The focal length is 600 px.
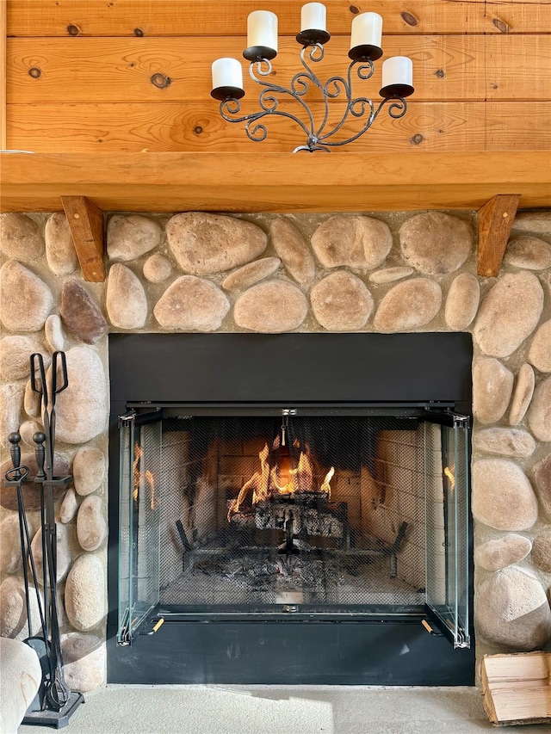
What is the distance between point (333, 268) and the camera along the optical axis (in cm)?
183

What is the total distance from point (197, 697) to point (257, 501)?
60cm

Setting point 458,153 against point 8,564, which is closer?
point 458,153

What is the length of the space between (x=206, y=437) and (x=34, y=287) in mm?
702

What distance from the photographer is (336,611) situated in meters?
1.92

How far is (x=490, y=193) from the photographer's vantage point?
1632 mm

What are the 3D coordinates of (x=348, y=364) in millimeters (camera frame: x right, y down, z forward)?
(224, -8, 1847)

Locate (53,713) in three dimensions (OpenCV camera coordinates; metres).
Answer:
(-0.62, 0.97, 1.67)

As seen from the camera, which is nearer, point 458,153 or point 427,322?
point 458,153

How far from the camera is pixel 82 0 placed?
6.18ft

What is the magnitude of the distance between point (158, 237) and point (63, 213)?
0.29 meters

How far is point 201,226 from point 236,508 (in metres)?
0.92

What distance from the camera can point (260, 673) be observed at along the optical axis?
186 cm

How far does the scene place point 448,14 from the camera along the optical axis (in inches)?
73.8

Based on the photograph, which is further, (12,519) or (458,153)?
(12,519)

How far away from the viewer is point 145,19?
1879 mm

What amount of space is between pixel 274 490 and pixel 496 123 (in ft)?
4.48

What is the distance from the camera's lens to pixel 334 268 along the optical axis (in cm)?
183

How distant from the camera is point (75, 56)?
6.18 ft

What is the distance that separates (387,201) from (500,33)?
0.70 m

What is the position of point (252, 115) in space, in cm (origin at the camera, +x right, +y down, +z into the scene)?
(-6, -69, 166)
